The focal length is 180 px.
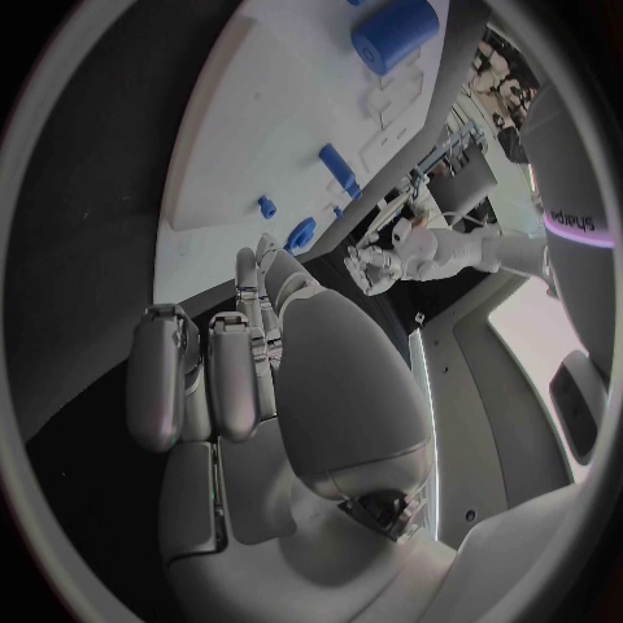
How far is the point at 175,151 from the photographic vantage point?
70 millimetres

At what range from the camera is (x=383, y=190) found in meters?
0.529

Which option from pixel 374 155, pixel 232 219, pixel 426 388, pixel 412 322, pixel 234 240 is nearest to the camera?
pixel 232 219

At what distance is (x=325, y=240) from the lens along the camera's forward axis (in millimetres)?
563

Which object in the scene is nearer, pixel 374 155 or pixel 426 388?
pixel 374 155

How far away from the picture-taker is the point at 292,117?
3.85 inches

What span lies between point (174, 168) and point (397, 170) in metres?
0.602

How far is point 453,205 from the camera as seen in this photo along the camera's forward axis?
984 mm

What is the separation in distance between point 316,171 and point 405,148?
1.125ft

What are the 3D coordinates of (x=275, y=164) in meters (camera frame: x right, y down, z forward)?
(-0.026, -0.100, 0.126)

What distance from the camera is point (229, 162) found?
0.306ft

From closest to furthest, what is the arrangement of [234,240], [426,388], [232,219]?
[232,219] → [234,240] → [426,388]

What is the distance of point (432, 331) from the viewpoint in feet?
8.063

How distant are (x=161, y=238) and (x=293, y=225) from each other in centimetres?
20.3

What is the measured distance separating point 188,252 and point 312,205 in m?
0.192

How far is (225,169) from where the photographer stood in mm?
95

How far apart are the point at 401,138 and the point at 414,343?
2.977m

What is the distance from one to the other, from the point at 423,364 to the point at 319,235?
2595 millimetres

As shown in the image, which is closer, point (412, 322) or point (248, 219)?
point (248, 219)

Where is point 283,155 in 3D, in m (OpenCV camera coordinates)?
(-0.019, -0.106, 0.124)

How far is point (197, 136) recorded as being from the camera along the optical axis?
0.209 ft

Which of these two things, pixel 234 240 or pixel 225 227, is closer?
pixel 225 227

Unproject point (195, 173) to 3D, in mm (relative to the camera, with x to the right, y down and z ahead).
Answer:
(-67, -67, 80)
